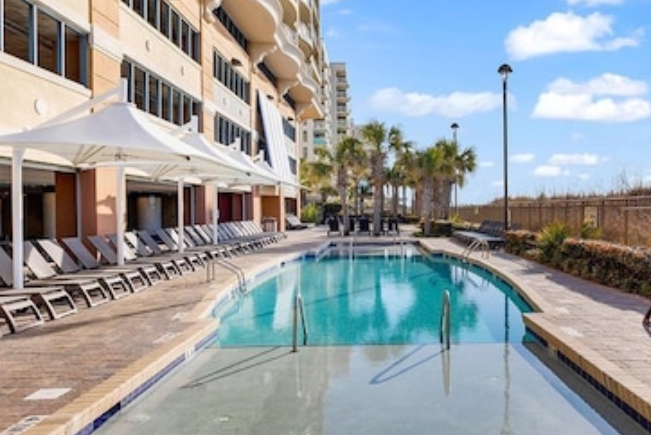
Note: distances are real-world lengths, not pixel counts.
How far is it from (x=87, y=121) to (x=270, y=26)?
2326 cm

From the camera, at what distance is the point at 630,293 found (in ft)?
37.1

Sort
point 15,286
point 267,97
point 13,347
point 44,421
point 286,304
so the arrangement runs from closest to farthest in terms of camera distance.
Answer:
point 44,421 → point 13,347 → point 15,286 → point 286,304 → point 267,97

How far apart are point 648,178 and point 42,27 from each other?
17.2 m

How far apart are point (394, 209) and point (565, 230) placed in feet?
133

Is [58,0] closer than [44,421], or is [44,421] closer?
[44,421]

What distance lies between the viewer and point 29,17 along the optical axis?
13.6m

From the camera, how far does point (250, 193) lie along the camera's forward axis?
34153 millimetres

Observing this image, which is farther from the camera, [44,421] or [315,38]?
[315,38]

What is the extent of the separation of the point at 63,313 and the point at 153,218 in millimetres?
19421

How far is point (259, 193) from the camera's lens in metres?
35.5

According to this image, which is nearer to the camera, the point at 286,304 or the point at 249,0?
the point at 286,304

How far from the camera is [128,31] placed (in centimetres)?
1781

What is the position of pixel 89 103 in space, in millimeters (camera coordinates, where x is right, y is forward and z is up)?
(-3825, 11032, 1845)

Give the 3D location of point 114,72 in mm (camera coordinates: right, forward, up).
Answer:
(-5208, 16809, 3582)

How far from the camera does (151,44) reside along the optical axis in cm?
1947

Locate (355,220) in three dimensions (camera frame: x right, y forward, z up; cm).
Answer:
(188, 3857, -20)

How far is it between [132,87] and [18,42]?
3.80 m

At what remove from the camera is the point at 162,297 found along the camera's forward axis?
11.7 meters

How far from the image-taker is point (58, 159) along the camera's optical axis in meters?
14.2

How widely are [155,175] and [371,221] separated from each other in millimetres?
22682

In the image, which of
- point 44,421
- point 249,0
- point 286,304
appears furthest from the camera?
point 249,0

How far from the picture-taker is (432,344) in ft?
27.4
